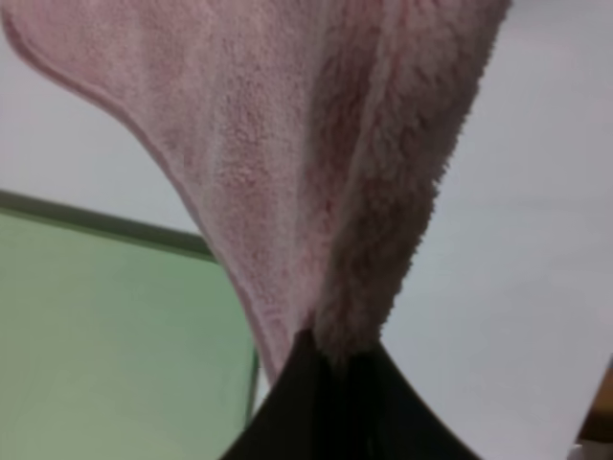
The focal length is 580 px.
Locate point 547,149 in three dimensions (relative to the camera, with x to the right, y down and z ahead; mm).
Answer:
(116, -42, 288)

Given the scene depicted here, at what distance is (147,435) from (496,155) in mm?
324

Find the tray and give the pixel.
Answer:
[106, 335]

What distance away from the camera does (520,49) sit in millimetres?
269

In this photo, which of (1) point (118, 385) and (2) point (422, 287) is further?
(1) point (118, 385)

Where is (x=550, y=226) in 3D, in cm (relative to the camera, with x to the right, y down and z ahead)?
(12.5, -0.4, 30.7)

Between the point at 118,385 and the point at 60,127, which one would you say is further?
the point at 118,385

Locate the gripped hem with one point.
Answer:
[196, 218]

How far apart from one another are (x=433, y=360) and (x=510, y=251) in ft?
0.291

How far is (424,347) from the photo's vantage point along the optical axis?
359 mm

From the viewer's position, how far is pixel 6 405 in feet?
1.492

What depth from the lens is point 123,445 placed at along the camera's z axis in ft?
1.479

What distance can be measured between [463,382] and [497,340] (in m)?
0.039

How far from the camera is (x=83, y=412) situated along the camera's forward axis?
0.442 meters

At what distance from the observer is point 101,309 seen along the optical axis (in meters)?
0.391

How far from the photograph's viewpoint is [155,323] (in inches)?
15.27

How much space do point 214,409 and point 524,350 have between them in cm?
21.5

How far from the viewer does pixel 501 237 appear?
31.4cm
